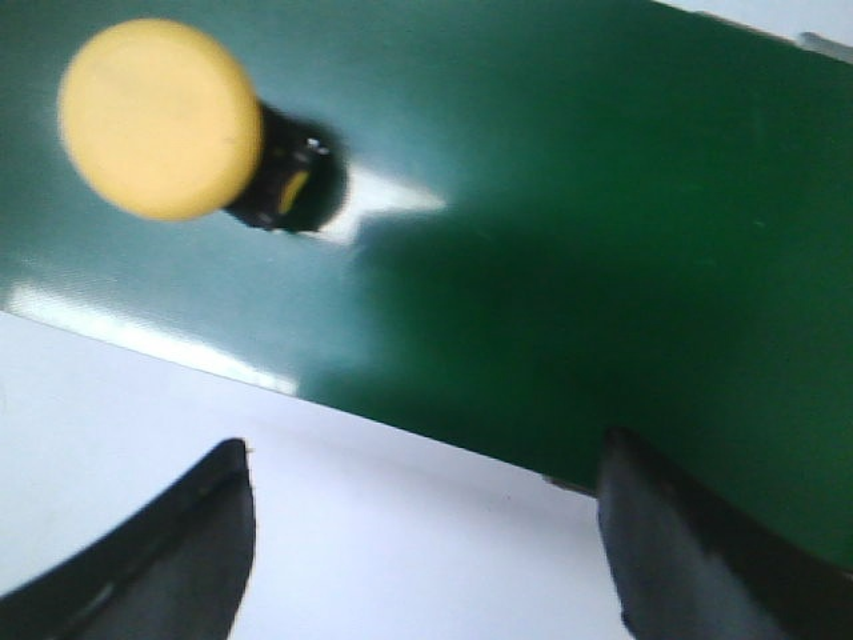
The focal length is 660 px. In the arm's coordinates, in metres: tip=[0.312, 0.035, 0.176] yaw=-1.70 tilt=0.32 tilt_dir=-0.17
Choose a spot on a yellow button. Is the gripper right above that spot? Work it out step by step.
Yellow button: at (157, 106)
Where the gripper would land: (432, 393)
Offset right in the image ~ -0.057 m
Offset up in the image ~ 0.074 m
Image right, in the arm's axes = (cos(yaw), sin(yaw)) = (cos(-1.70), sin(-1.70)) = (-0.129, -0.992)
Image up, in the arm's axes = (-sin(yaw), cos(yaw)) = (0.992, -0.129)
Move = offset right * image right + offset up * image up = -0.057 * (-0.129, -0.992) + 0.074 * (0.992, -0.129) = (0.081, 0.047) m
Goal = tip + move = (0.312, 0.035) + (0.081, 0.047) = (0.393, 0.082) m
Distance to move = sqrt(0.081**2 + 0.047**2) = 0.094 m
Lined up (within 0.02 m)? 0.094 >= 0.02, so no
